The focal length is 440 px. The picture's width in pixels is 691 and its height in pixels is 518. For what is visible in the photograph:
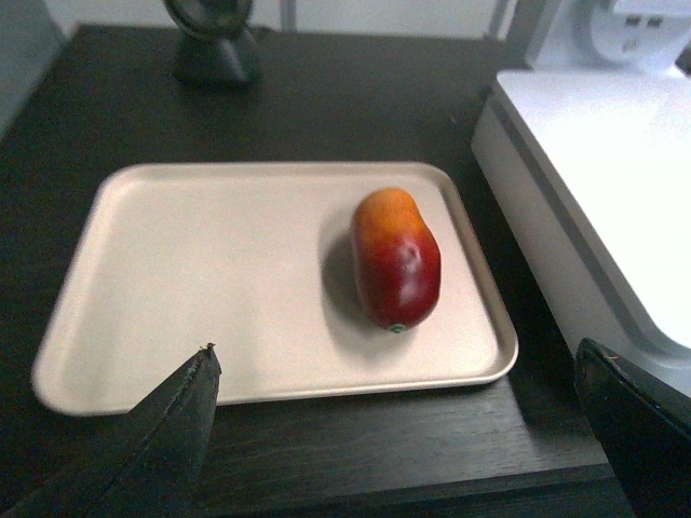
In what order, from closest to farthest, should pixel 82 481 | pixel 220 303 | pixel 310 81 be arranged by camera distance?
pixel 82 481 → pixel 220 303 → pixel 310 81

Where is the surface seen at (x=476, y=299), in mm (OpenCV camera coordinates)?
(89, 24, 322)

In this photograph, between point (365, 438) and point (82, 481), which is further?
point (365, 438)

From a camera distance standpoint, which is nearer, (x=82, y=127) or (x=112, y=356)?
(x=112, y=356)

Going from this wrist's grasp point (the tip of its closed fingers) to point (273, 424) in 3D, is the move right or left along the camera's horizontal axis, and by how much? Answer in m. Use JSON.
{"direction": "left", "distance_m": 0.057}

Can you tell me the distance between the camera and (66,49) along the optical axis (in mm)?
520

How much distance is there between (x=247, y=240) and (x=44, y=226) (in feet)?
0.52

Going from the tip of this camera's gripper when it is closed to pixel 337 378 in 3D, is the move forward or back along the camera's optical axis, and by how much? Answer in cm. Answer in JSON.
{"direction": "forward", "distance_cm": 17.2}

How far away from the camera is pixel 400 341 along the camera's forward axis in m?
0.29

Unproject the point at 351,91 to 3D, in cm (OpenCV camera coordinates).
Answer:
(-0.7, -20.9, 51.2)

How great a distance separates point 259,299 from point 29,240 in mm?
186

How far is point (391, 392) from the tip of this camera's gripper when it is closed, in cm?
18.2

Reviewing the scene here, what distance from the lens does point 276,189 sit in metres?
0.38

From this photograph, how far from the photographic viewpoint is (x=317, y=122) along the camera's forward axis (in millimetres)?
461

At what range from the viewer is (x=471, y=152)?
448mm

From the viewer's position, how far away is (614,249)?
0.24 metres

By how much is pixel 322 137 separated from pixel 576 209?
26.3cm

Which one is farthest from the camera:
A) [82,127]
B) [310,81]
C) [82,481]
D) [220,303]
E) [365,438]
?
[310,81]

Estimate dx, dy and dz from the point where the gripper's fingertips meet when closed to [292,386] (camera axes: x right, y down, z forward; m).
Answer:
(-0.048, 0.051, 0.165)

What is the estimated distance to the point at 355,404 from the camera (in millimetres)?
266

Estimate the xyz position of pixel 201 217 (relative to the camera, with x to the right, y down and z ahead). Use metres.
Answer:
(-0.128, -0.041, 0.355)

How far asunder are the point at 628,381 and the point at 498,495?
0.654 feet

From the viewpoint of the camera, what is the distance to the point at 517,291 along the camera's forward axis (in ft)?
1.09

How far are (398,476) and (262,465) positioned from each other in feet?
0.25

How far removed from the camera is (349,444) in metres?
0.25

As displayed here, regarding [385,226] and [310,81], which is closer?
[385,226]

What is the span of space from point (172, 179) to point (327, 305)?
0.629 ft
